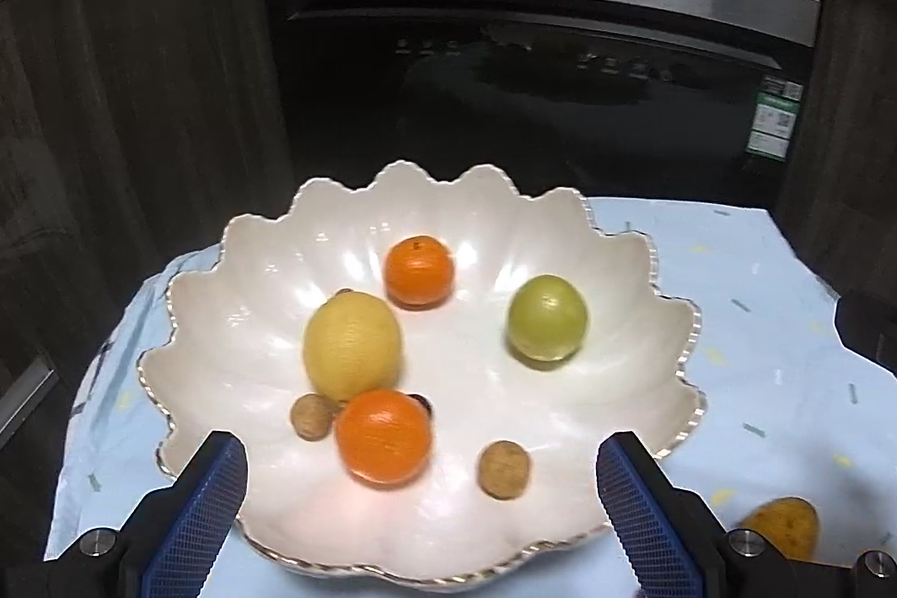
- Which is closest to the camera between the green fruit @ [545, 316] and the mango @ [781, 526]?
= mango
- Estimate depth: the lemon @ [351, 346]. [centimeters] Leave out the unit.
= 25
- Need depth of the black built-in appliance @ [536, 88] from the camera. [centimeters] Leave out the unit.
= 48
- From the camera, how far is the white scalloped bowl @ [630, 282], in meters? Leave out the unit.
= 0.29
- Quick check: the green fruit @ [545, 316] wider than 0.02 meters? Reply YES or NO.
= YES
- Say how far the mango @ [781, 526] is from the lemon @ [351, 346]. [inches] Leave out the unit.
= 9
